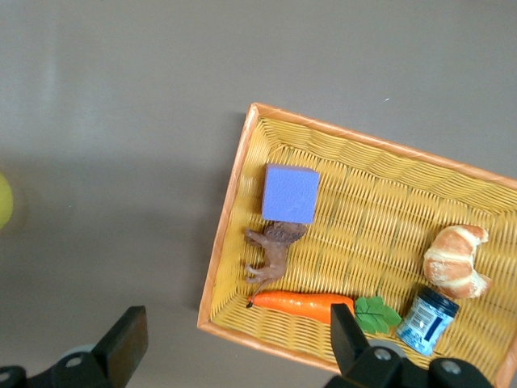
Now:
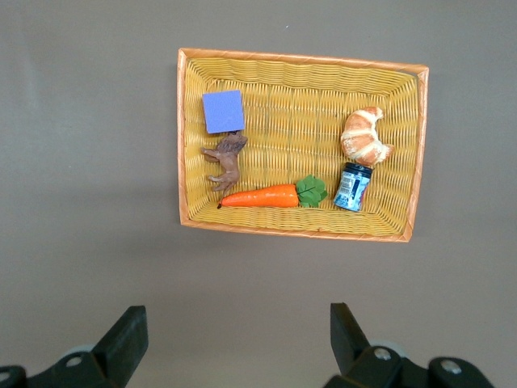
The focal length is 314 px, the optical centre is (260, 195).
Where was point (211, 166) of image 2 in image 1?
[250, 250]
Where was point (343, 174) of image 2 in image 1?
[420, 301]
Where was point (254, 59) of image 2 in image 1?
[347, 138]
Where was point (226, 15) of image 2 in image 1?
[314, 68]
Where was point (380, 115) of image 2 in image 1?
[485, 240]
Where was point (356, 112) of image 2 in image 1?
[455, 229]
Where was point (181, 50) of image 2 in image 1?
[254, 105]
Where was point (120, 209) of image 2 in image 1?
[120, 275]
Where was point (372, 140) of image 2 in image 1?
[471, 271]
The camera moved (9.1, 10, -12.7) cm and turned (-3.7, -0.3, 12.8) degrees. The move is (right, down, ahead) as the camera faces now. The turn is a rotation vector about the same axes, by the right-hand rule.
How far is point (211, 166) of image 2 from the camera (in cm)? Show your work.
Same point in image 1: (250, 250)
Lens distortion: small
With the camera's turn undone = (250, 250) rotated by (3.7, 0.3, -12.8) degrees = (262, 230)
Disparity in y = 230 − 166 = 64 px
Pixels from centre = 230 − 195 = 35 px
Depth = (focal length × move down − pixels from centre × move ahead) / disparity = (314 × 10 − 35 × (-12.7)) / 64 = (3140 − (-444.5)) / 64 = 3584.5 / 64 = 56.0 cm
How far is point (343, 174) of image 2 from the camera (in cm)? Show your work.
Same point in image 1: (420, 301)
Lens distortion: small
With the camera's turn undone = (420, 301) rotated by (3.7, 0.3, -12.8) degrees = (437, 242)
Disparity in x = 437 − 343 = 94 px
Pixels from centre = 437 − 260 = 177 px
Depth = (focal length × move right − pixels from centre × move ahead) / disparity = (314 × 9.1 − 177 × (-12.7)) / 94 = (2857.4 − (-2247.9)) / 94 = 5105.3 / 94 = 54.3 cm
